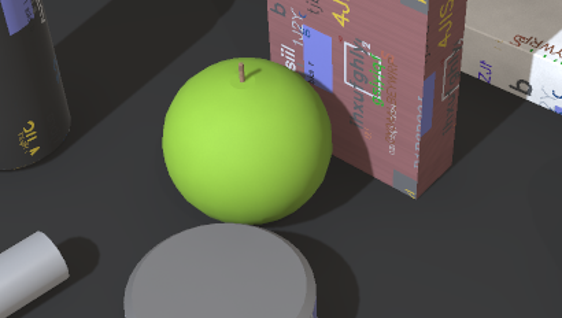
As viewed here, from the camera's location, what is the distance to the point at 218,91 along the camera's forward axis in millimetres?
518

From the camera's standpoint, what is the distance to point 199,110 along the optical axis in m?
0.516

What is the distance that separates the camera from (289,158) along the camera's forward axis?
1.680 feet

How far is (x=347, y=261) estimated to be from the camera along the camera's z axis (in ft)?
1.765

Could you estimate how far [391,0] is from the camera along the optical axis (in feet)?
1.628
